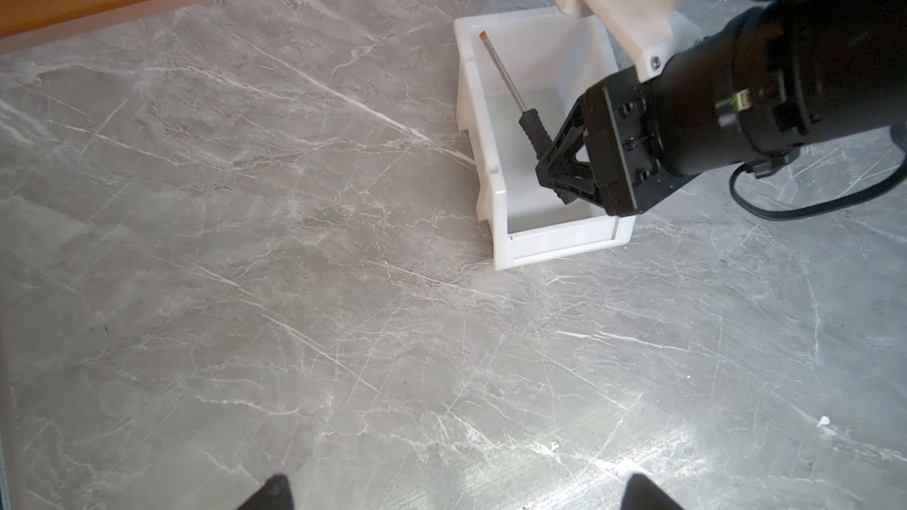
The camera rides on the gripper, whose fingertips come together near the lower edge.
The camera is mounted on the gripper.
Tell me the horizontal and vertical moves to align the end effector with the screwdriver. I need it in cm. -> It needs 5.7 centimeters to the right and 8.3 centimeters up.
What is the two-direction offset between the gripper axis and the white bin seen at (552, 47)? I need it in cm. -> 8.3 centimeters to the right and 13.9 centimeters up in the gripper's frame.
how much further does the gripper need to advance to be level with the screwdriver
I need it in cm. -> About 23.3 centimeters.
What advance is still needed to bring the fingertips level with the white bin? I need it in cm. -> Estimated 30.1 centimeters.
